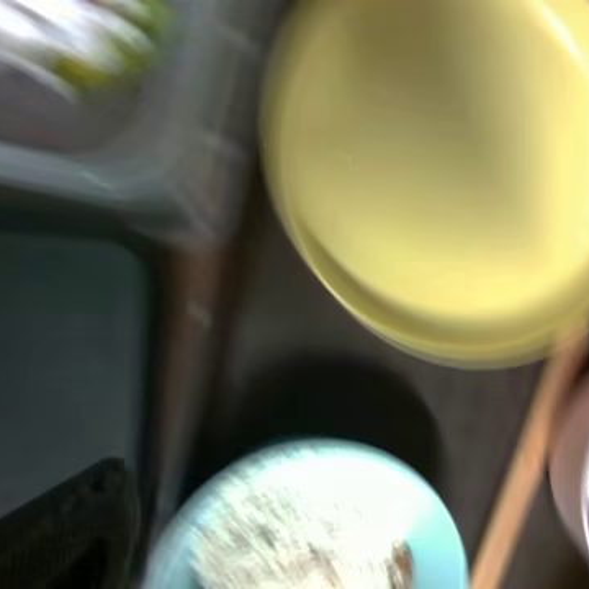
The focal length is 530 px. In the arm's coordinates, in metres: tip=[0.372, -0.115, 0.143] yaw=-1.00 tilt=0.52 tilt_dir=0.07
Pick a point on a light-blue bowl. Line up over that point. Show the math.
Light-blue bowl: at (434, 540)
Where the gripper would land: (274, 368)
Offset right in the image ≈ 0.075 m
Offset up in the image ≈ -0.084 m
Image right, in the arm's axes = (cos(yaw), sin(yaw)) = (cos(-1.00), sin(-1.00)) = (0.540, -0.841)
Image up, in the arm's axes = (-sin(yaw), cos(yaw)) = (0.841, 0.540)
Move = offset right × image right + offset up × image up = 0.075 × (0.540, -0.841) + (-0.084) × (0.841, 0.540) = (-0.030, -0.108) m
New position = tip + move = (0.372, -0.115) + (-0.030, -0.108) = (0.342, -0.223) m
Length of the move = √((-0.030)² + (-0.108)²) = 0.112 m
Lined up before moving (within 0.02 m)? 0.112 ≥ 0.02, so no
